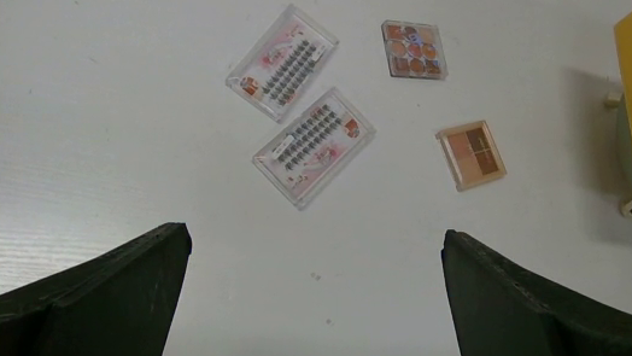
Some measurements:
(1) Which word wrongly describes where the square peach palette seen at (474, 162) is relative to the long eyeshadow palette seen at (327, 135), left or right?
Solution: left
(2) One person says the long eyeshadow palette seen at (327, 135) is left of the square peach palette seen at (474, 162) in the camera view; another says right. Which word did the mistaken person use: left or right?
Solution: right
